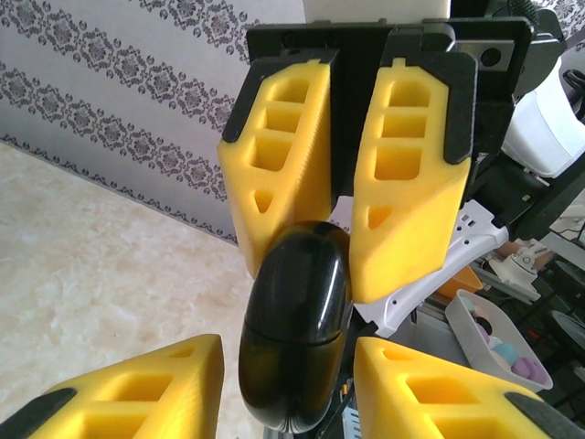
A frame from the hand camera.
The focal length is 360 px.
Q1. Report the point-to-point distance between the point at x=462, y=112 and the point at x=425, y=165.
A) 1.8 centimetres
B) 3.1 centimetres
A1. A)

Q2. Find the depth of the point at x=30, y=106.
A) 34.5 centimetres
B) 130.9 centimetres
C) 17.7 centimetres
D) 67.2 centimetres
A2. D)

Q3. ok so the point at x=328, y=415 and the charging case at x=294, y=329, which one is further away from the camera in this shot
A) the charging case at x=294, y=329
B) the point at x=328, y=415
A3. B)

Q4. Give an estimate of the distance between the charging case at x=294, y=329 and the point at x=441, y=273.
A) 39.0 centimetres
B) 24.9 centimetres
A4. A)

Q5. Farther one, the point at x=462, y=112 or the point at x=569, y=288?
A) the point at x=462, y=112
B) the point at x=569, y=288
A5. B)

